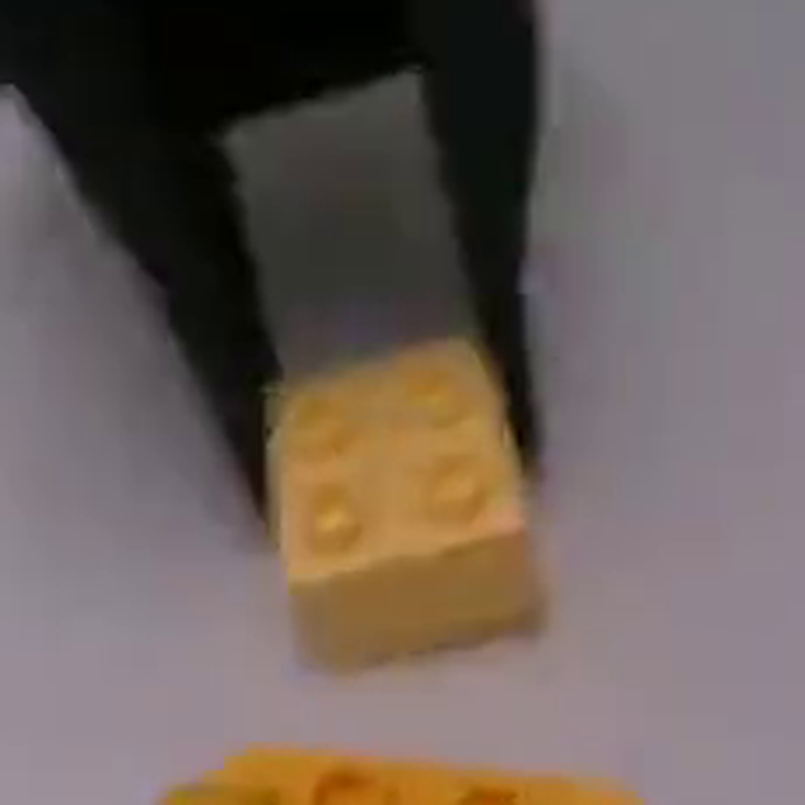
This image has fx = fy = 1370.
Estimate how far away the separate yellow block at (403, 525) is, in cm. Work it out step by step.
True size ≈ 4.1 cm
Edge pixels: (366, 366), (433, 649)
Apparent size = √((433 − 366)² + (649 − 366)²) = 291 px
Distance from the camera = focal length × true size ÷ apparent size = 1370 × 4.1 ÷ 291 = 19.3 cm
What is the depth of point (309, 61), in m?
0.218
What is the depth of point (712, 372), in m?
0.218
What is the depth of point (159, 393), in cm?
22.7
